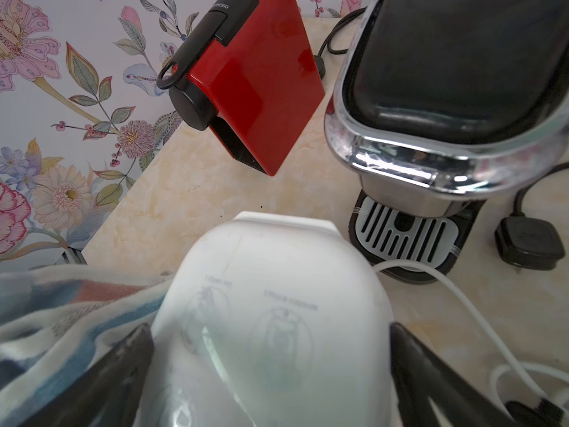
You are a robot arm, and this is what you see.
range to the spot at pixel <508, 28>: 4 inches
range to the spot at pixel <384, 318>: 4 inches
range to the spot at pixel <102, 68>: 18 inches
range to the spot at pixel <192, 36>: 11 inches
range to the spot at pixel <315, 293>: 4 inches
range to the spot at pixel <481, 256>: 11 inches
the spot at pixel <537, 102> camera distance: 4 inches
